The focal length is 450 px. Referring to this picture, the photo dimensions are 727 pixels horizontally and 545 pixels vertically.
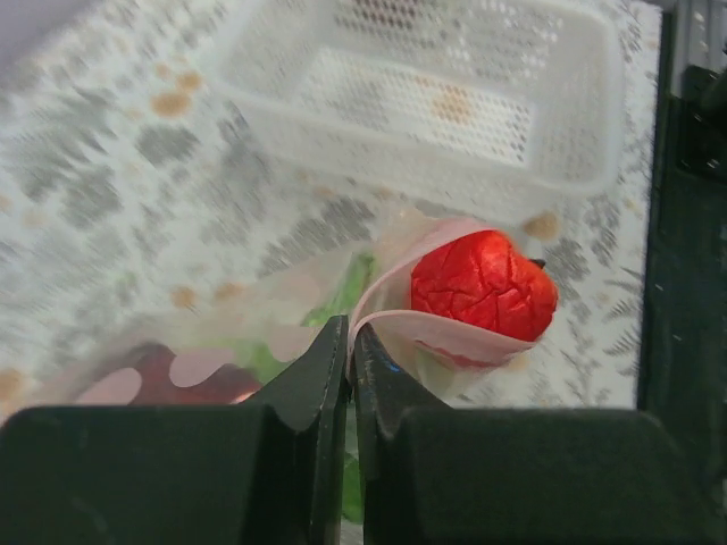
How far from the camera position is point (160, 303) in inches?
14.68

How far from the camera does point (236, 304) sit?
37.8 centimetres

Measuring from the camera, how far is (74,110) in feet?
1.532

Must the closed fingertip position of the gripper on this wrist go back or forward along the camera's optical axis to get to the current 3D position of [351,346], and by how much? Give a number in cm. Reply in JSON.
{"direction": "back", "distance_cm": 3.2}

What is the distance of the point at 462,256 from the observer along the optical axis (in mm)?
182

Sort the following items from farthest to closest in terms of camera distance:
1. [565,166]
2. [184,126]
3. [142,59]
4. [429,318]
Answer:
[142,59], [184,126], [565,166], [429,318]

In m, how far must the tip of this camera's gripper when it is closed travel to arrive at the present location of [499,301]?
0.062

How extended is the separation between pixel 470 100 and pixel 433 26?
9.8cm

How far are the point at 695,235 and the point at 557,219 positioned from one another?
5.90 inches

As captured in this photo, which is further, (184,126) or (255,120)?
(184,126)

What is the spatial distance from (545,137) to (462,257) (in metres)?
0.369

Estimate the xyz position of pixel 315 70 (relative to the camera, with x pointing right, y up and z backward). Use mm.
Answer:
(-47, 245, -527)

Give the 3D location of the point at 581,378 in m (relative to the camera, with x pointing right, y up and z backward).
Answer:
(0.191, -0.086, -0.372)

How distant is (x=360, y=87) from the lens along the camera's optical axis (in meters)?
0.519

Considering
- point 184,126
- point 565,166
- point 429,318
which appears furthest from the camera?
point 184,126

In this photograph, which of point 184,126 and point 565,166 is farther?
point 184,126

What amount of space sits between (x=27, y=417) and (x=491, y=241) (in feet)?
0.562

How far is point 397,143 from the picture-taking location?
0.349 metres

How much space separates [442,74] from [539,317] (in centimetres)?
45.3

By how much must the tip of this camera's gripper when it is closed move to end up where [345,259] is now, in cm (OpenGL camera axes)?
(-0.7, 3.4, -25.9)

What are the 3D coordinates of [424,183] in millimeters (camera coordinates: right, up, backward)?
(63, 85, -404)

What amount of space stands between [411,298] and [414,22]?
460mm

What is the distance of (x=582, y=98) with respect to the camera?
43.7 cm

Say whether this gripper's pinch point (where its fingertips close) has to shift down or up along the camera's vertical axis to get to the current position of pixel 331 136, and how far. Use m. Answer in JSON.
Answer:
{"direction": "up", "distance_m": 0.133}

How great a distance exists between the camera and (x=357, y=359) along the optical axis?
4.18 inches

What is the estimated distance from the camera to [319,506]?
0.198 feet
